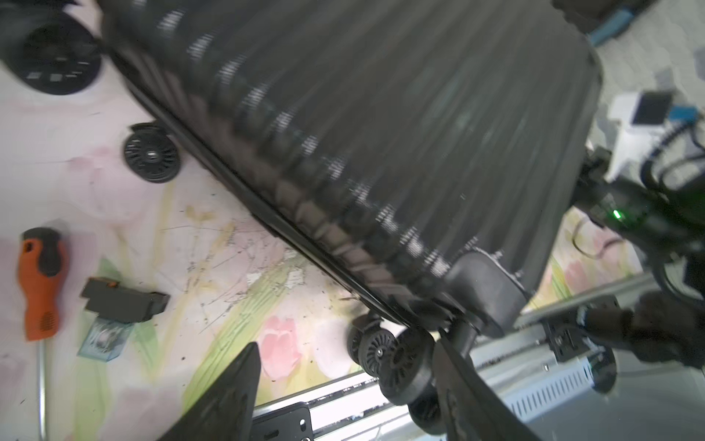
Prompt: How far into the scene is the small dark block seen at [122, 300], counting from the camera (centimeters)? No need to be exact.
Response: That's 26 centimeters.

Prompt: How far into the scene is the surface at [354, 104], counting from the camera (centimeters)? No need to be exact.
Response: That's 14 centimeters.

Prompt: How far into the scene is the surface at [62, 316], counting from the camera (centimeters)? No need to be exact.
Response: That's 26 centimeters.

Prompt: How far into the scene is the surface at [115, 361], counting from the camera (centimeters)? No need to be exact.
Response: That's 26 centimeters.

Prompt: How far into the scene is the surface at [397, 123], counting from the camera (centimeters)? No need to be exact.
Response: That's 14 centimeters.

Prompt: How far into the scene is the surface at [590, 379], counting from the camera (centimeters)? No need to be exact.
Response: That's 43 centimeters.

